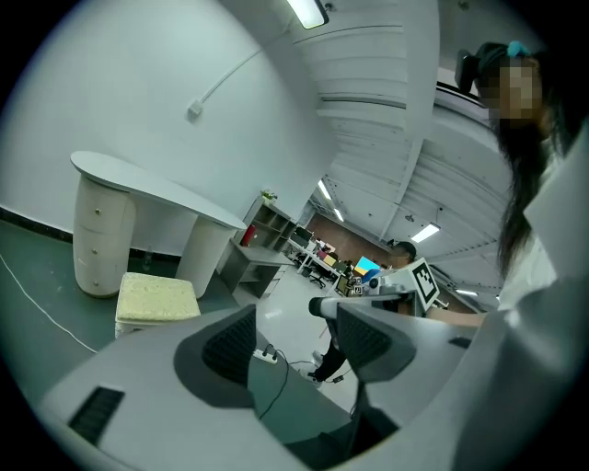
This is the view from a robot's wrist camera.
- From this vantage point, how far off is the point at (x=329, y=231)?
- Around 479 cm.
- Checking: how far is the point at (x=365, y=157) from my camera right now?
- About 199 cm.
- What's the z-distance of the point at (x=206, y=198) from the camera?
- It's roughly 112 cm from the lens.
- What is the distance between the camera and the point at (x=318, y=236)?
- 485 cm, roughly.
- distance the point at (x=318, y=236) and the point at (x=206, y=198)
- Roughly 410 cm.
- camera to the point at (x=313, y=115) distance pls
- Roughly 141 cm.
